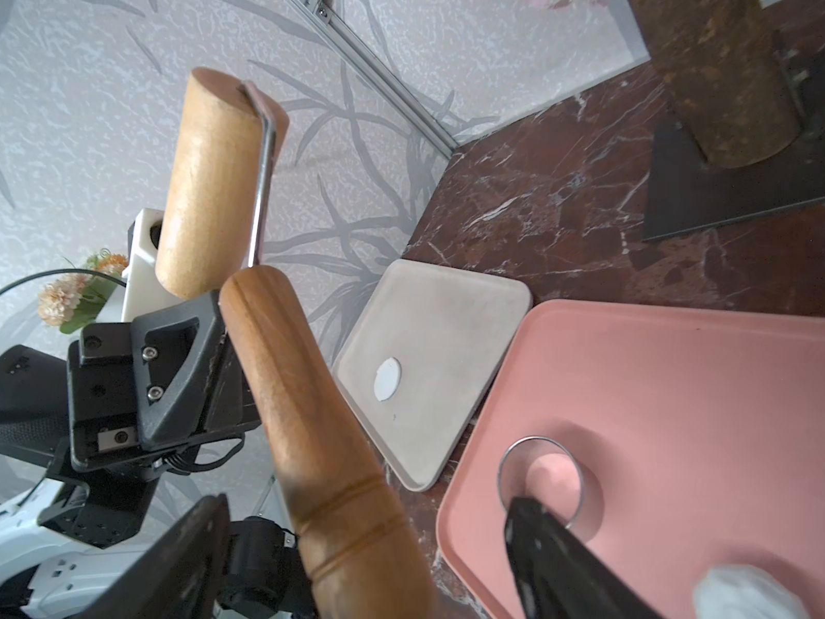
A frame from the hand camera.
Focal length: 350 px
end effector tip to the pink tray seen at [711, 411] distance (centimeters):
27.6
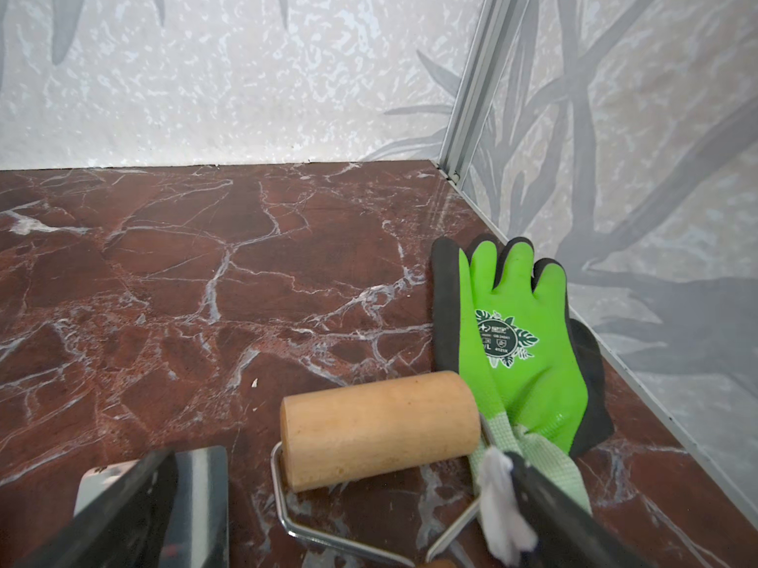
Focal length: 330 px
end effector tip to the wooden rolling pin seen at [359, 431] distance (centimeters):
5.9
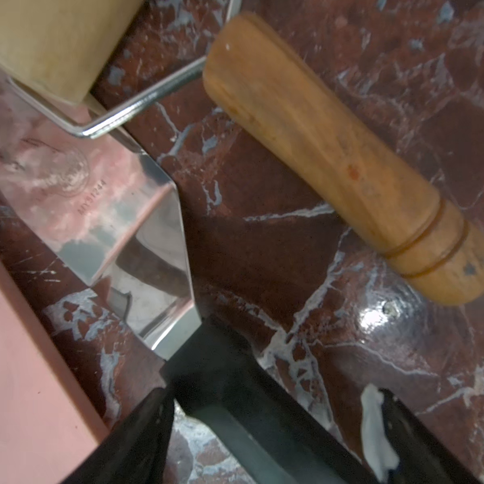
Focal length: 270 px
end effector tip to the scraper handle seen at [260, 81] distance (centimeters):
9.8
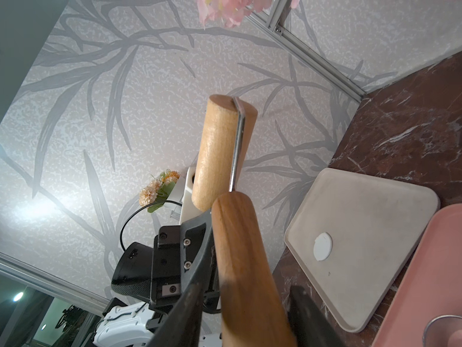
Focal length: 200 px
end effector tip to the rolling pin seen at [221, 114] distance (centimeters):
11.1
